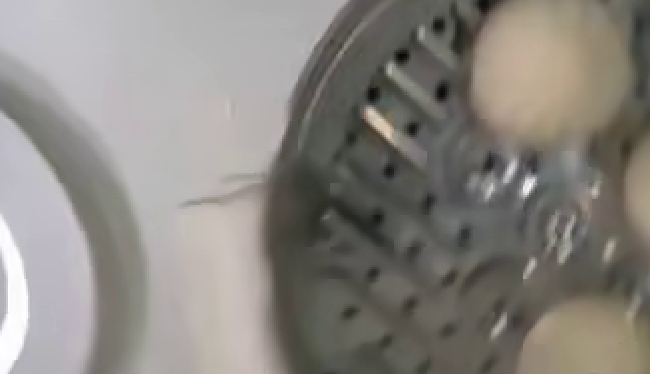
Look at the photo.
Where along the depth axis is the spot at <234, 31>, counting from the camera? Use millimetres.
470 millimetres.
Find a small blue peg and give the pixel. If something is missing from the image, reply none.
none
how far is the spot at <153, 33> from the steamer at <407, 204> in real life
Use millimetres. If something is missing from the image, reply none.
229 millimetres.
